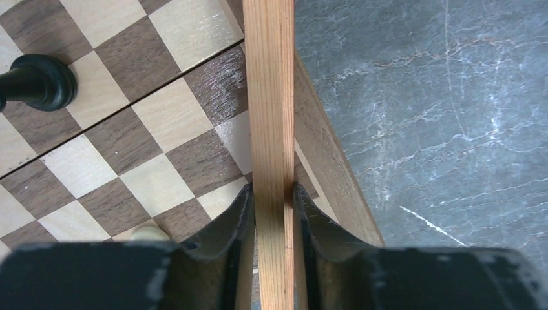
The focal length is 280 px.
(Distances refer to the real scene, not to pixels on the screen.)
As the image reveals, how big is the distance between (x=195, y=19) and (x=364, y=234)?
0.142 metres

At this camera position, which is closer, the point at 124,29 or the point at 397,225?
the point at 124,29

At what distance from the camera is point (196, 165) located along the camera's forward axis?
14.7 centimetres

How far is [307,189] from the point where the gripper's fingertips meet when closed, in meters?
0.018

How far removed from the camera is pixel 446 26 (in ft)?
0.475

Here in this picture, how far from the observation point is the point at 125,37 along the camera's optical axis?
12.4cm

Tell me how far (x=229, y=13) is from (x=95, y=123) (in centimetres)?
8.6

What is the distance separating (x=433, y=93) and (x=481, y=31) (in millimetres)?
37

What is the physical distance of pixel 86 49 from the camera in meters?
0.126

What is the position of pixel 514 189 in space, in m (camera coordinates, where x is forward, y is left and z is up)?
(0.179, -0.152, -0.022)

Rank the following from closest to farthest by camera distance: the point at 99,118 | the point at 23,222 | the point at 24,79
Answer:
1. the point at 24,79
2. the point at 99,118
3. the point at 23,222

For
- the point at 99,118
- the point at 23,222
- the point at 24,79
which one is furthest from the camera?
the point at 23,222

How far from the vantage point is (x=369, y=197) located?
0.600 ft

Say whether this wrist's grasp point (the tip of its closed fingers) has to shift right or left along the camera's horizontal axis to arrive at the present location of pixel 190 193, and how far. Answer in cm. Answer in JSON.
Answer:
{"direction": "left", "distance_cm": 4.7}

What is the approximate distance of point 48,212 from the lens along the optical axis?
160 millimetres

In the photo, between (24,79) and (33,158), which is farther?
(33,158)

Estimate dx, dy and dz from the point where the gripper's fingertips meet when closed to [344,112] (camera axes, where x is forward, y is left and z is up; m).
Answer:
(0.013, -0.040, 0.044)

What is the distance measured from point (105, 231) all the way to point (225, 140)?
0.311 ft

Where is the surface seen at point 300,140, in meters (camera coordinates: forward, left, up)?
(0.141, -0.011, 0.008)

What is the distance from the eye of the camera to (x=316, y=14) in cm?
14.4

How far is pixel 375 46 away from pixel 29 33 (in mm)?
165

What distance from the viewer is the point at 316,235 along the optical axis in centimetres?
8.3

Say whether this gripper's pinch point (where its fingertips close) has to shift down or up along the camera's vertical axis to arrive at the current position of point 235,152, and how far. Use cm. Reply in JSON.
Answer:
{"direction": "up", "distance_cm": 2.0}

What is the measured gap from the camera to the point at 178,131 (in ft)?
0.461

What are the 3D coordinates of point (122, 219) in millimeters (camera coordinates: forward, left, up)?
(161, 91, -37)

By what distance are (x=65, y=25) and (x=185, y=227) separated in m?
0.114

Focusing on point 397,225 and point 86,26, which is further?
point 397,225
